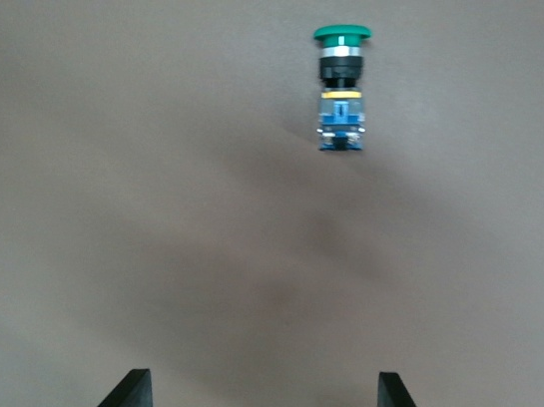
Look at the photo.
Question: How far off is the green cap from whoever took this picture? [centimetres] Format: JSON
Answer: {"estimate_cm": 24.4}

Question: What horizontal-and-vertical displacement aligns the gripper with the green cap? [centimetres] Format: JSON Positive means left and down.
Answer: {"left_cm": -3.8, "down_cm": -18.0}

